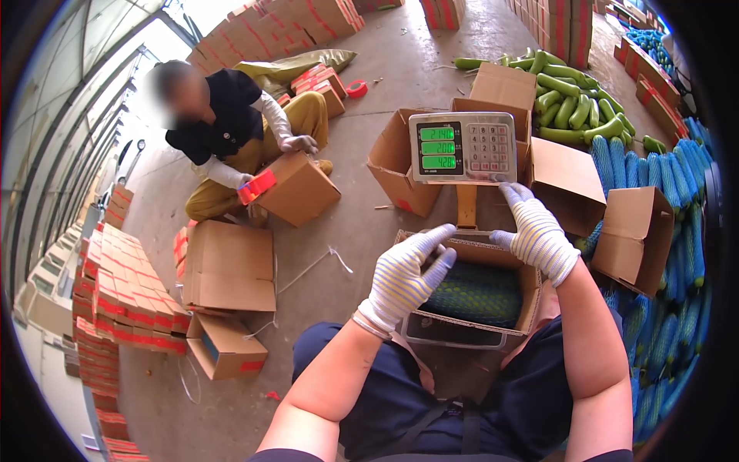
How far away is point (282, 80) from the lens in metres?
1.201

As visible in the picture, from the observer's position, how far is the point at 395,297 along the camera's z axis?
26.5 cm

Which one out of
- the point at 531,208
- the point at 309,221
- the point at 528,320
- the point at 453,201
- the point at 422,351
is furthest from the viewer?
the point at 309,221

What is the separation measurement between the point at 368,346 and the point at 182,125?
3.052ft

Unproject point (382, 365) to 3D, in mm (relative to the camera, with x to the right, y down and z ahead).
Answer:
(38, 240, 347)

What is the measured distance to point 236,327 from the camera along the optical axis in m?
0.829

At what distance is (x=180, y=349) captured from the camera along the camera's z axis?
0.910 meters

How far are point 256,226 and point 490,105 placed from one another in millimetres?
1074

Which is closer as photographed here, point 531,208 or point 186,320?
point 531,208

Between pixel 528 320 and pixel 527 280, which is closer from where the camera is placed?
pixel 528 320

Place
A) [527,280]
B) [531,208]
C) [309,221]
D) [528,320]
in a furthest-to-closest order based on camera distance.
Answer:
[309,221] → [527,280] → [528,320] → [531,208]

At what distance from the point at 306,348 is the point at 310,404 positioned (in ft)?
0.361

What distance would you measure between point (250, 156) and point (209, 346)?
0.822 metres

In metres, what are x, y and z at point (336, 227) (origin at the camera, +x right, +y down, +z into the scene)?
(-0.090, 0.017, 0.908)

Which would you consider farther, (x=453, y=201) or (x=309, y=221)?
(x=309, y=221)

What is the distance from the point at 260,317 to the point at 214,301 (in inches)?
8.52

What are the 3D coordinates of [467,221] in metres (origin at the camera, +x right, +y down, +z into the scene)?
(0.331, -0.008, 0.675)

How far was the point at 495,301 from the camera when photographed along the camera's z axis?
1.259ft

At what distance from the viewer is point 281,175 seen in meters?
0.781

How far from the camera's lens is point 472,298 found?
404 millimetres

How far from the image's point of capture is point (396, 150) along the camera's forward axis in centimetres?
71.4

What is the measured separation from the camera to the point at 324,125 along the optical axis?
0.877 m

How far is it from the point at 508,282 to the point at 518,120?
0.482 meters
